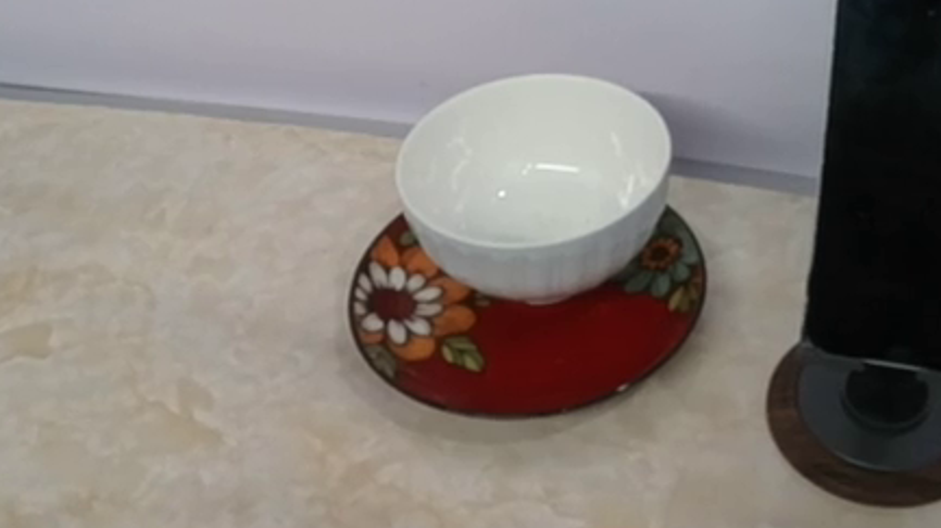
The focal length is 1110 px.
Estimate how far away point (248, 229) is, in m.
0.58
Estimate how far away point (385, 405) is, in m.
0.48
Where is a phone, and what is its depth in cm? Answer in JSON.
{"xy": [939, 22], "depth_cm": 32.4}
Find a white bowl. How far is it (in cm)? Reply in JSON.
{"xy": [529, 177], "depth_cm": 50.4}
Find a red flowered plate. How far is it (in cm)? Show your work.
Location: (461, 350)
Endpoints: (351, 321), (701, 309)
Size in the image = √((701 − 351)² + (321 − 309)²) = 350 px
True size ≈ 15.3 cm
Depth = focal length × true size / size in the image = 1110 × 15.3 / 350 = 48.5 cm
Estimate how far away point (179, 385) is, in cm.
51.4
